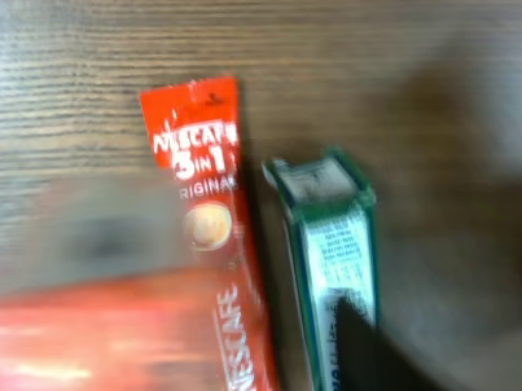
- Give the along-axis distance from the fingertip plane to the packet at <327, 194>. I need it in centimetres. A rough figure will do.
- 5 centimetres
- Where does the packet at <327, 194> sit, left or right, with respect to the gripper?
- Right
